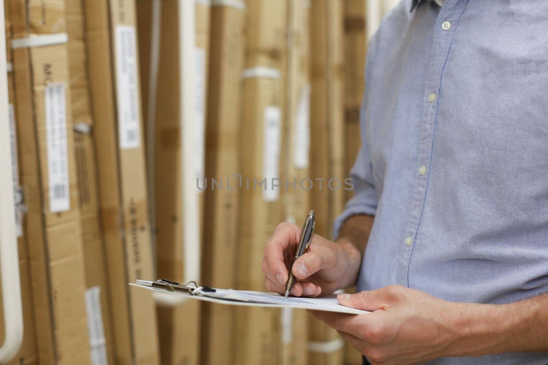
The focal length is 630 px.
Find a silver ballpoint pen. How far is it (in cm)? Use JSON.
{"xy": [301, 247], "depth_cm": 86.9}
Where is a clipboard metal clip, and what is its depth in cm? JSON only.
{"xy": [177, 286], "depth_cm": 78.0}
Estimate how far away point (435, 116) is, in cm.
88.2
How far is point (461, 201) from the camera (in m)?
0.84
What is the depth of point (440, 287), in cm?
86.1
